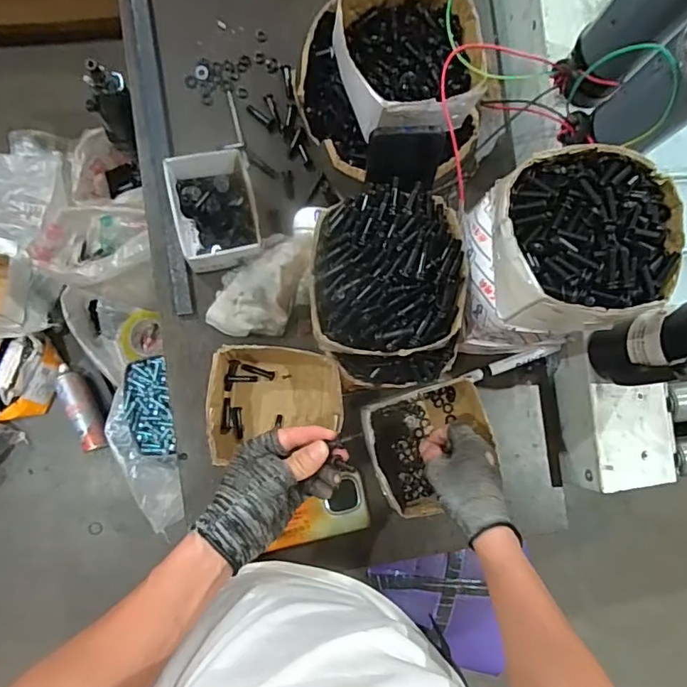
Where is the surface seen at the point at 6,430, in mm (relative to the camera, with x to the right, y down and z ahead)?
(-758, 200, 1178)

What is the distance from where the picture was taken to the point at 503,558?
1.419 feet

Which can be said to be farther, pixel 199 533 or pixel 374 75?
pixel 374 75

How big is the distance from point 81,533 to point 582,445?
114.1cm

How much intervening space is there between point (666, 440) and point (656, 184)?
331 mm

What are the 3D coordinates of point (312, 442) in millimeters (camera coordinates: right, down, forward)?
(-27, 91, 461)

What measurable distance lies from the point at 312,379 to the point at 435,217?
250 mm

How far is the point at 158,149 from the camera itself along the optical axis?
672 mm

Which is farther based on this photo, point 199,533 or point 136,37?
point 136,37

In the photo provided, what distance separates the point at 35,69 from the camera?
1.41m

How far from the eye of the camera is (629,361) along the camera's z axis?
54.1 centimetres

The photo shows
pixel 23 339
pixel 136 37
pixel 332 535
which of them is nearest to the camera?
pixel 332 535

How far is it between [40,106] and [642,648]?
7.000 ft

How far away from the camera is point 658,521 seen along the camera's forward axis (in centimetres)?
132.5

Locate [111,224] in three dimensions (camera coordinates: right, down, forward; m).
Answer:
(-0.364, -0.184, 0.849)

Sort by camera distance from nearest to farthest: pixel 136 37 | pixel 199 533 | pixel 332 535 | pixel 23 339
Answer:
1. pixel 199 533
2. pixel 332 535
3. pixel 136 37
4. pixel 23 339

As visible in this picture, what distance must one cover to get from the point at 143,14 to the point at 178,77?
0.08 metres

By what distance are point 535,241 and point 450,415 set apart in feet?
0.93

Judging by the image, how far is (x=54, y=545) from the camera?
1.21 m

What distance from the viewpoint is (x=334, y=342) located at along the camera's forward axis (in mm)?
506

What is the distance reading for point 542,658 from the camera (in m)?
0.36

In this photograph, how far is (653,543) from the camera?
1.32 m

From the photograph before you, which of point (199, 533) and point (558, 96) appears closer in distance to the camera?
point (199, 533)
